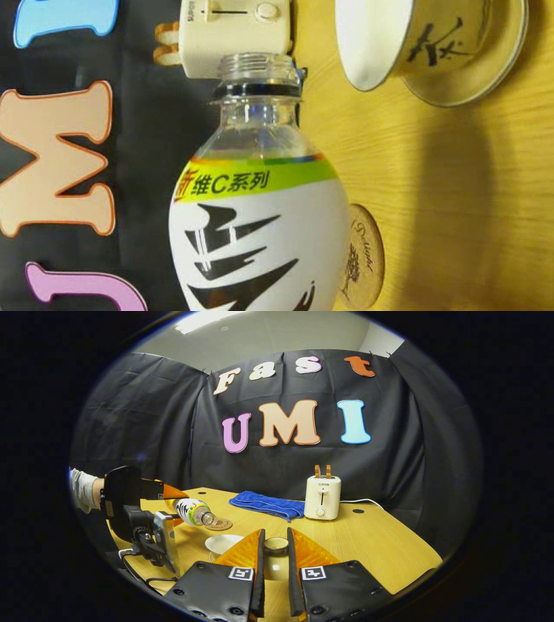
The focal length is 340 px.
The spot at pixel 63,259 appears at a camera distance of 24 inches.
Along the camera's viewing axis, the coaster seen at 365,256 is 9 inches out.
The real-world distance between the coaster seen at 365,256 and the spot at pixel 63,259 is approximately 27 inches.
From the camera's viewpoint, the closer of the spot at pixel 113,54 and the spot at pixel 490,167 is the spot at pixel 490,167.
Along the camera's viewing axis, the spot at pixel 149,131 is 26 inches out.
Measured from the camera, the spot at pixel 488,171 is 5 inches away.
